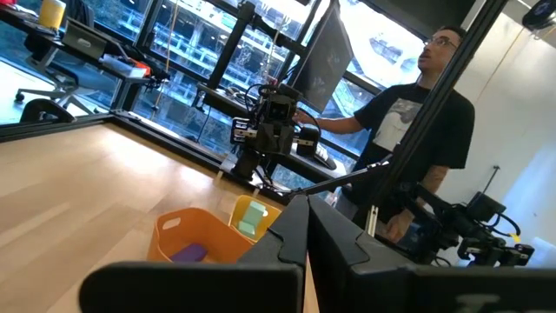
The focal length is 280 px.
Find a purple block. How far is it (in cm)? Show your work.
Pixel: (192, 253)
Opposite edges: (174, 253), (206, 251)
Apparent size = √((206 − 174)² + (253 − 251)²) = 32 px
Physical size ≈ 4.5 cm
Distance from the camera = focal length × physical size / apparent size = 280 × 4.5 / 32 = 39.4 cm
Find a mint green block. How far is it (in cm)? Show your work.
Pixel: (254, 214)
Opposite edges: (249, 224), (259, 203)
Apparent size = √((259 − 249)² + (224 − 203)²) = 23 px
Physical size ≈ 4.1 cm
Distance from the camera = focal length × physical size / apparent size = 280 × 4.1 / 23 = 49.9 cm
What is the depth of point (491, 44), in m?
2.815
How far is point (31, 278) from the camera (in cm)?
27.1
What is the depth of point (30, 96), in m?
2.777
